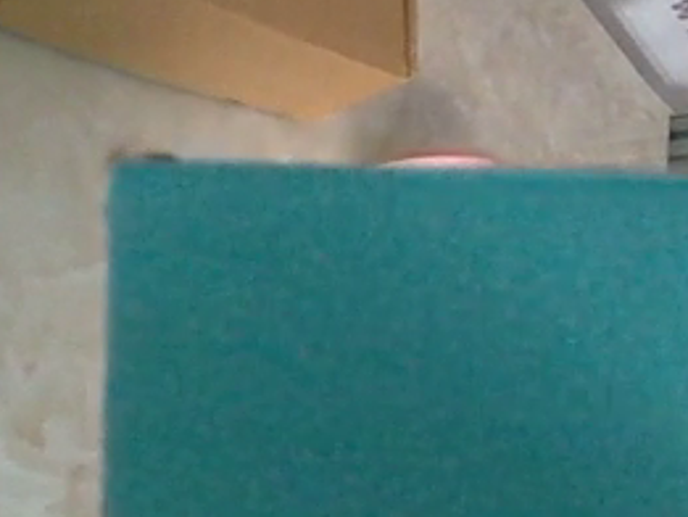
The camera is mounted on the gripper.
Could you estimate how far pixel 51,88 is from the camera?
Depth: 314 mm.
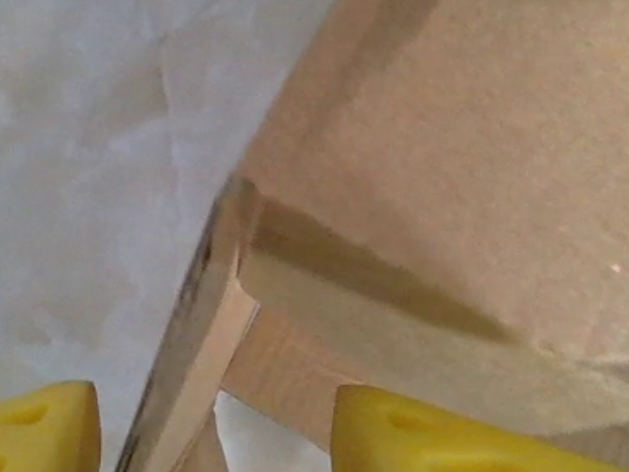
Could you estimate how far pixel 212,86 is from the camera?
Depth: 245 mm.
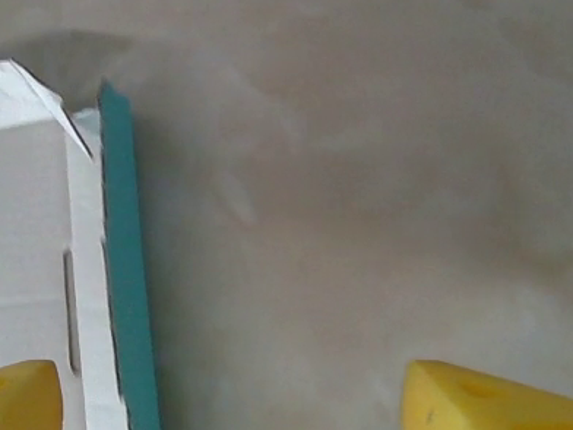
Could you estimate how far pixel 161,392 is from the camera?
Depth: 176 mm.
